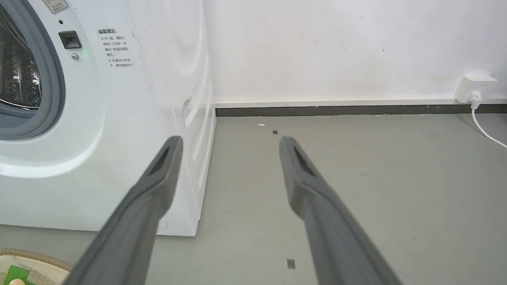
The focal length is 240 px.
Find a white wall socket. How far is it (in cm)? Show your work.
Position in the image: (478, 82)
Opposite edges: (461, 81), (487, 96)
Span in pixels = sqrt((487 - 461)^2 + (96 - 81)^2) = 30 px
Actual span: about 10.4 cm
Depth = focal length * actual span / span in pixels = 240 * 10.4 / 30 = 83.2 cm
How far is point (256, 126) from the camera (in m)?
0.916
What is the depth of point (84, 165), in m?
0.425
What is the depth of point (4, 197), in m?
0.519
